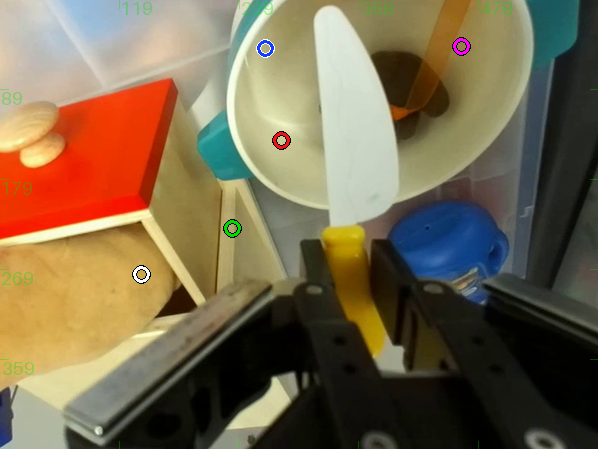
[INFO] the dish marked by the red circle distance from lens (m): 0.258
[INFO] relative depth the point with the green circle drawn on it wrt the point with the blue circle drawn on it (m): 0.037
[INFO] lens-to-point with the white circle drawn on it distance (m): 0.199
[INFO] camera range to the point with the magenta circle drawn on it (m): 0.214
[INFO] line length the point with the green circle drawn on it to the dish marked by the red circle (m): 0.059
